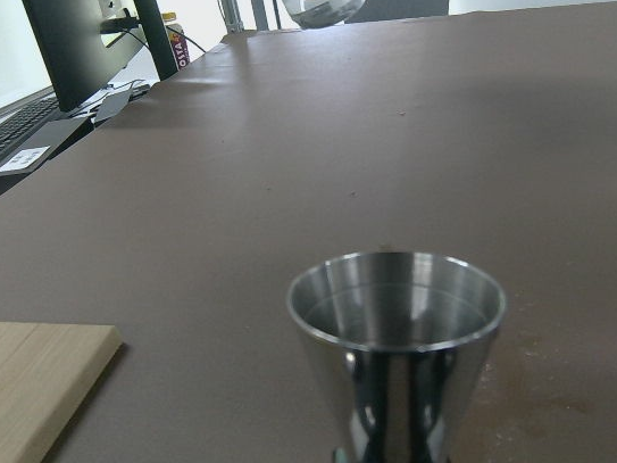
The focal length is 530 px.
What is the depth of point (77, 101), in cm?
83.1
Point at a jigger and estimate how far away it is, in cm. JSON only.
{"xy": [398, 327], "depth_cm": 13.8}
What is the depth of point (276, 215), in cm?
52.1
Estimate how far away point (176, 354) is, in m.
0.373
